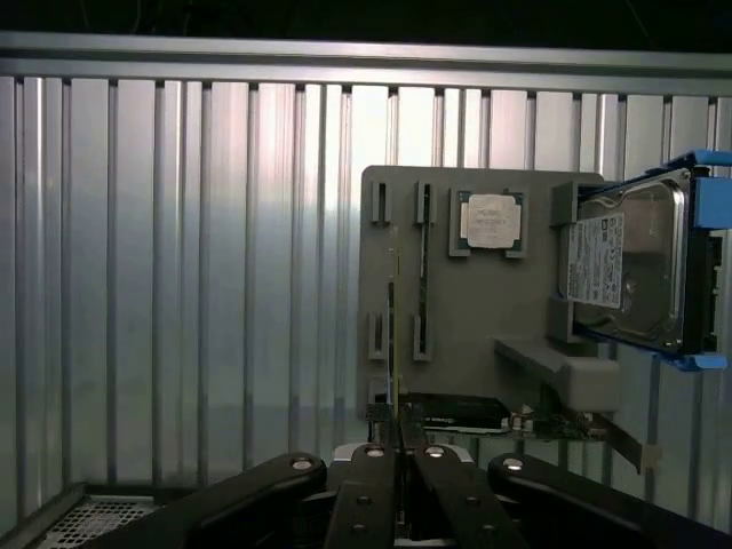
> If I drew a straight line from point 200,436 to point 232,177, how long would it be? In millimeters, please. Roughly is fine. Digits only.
225
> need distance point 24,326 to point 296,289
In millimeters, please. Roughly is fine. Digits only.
238
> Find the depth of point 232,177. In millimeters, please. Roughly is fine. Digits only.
384
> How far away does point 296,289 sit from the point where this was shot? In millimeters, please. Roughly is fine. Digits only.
387
